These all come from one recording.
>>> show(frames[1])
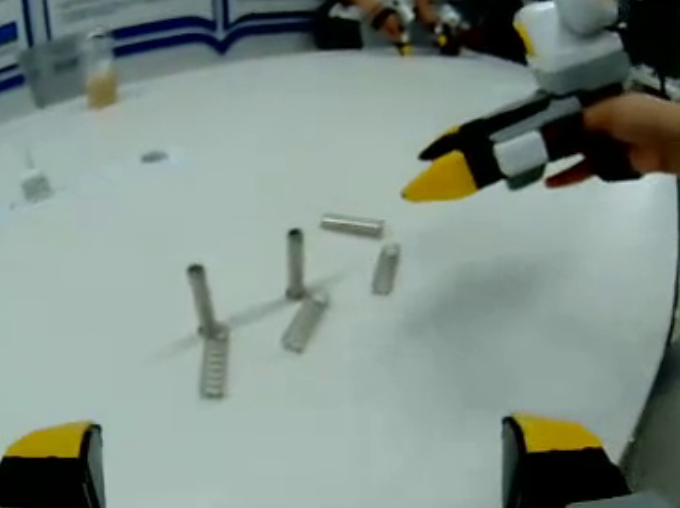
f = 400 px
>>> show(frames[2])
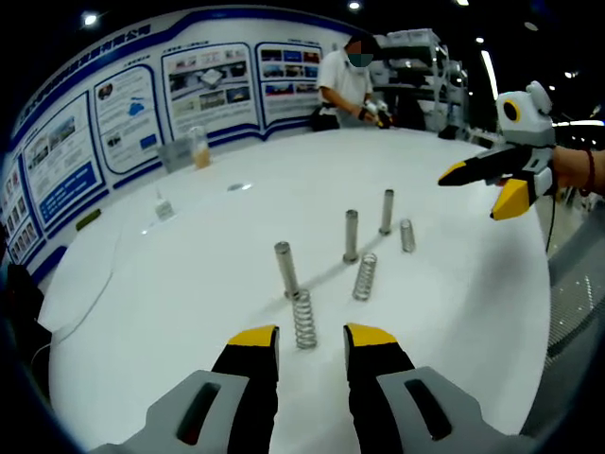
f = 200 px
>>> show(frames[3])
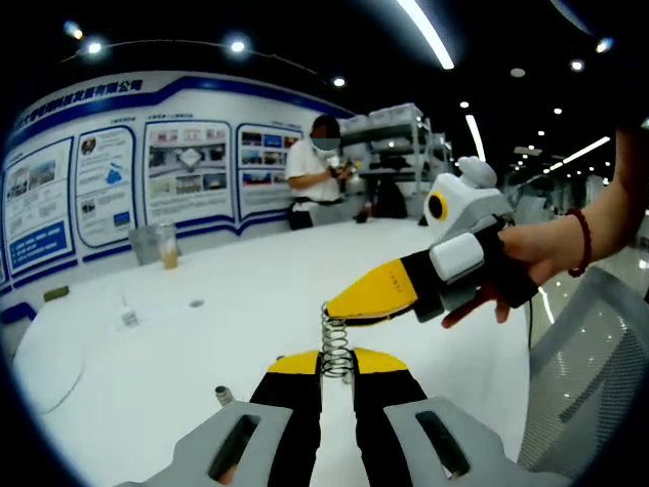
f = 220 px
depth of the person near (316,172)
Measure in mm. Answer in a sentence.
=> In camera coordinates, the person near (316,172) has a depth of 1593 mm.
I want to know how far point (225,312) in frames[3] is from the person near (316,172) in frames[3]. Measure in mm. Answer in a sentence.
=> Going straight from point (225,312) in frames[3] to the person near (316,172) in frames[3] covers 1383 mm.
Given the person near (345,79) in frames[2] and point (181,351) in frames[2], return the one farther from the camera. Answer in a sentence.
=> Of the pair the person near (345,79) in frames[2] and point (181,351) in frames[2], the one farther out is the person near (345,79) in frames[2].
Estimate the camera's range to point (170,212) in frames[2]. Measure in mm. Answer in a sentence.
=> In camera coordinates, point (170,212) in frames[2] has a depth of 343 mm.
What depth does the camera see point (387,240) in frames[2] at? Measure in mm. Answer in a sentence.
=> Measured from the camera, point (387,240) in frames[2] is 231 mm away.
